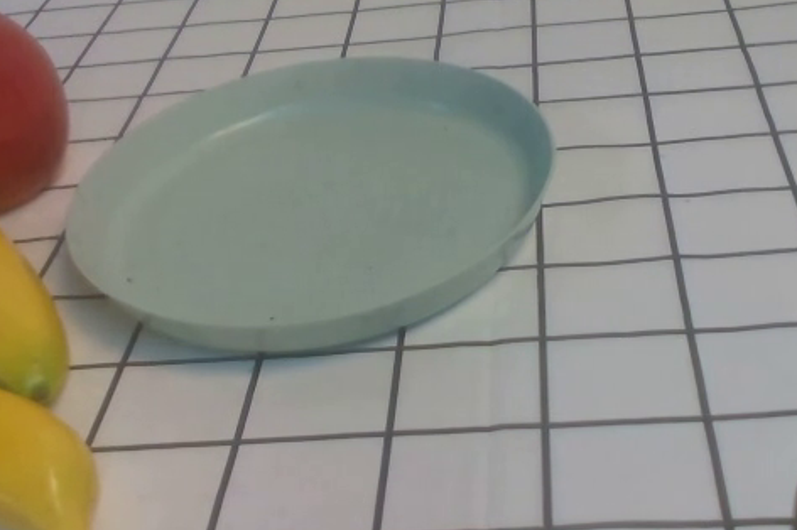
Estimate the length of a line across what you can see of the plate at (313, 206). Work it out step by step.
Real size ≈ 17.7 cm
Edges: (76, 266), (552, 147)
Size in the image = √((552 - 76)² + (266 - 147)²) = 491 px
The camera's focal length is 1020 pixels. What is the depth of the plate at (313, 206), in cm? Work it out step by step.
Distance from the camera = focal length × real size / size in the image = 1020 × 17.7 / 491 = 36.8 cm
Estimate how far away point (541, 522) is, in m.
0.275
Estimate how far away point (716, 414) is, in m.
0.297
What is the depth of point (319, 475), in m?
0.297
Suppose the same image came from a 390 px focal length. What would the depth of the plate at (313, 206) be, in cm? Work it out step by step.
Distance from the camera = focal length × real size / size in the image = 390 × 17.7 / 491 = 14.1 cm
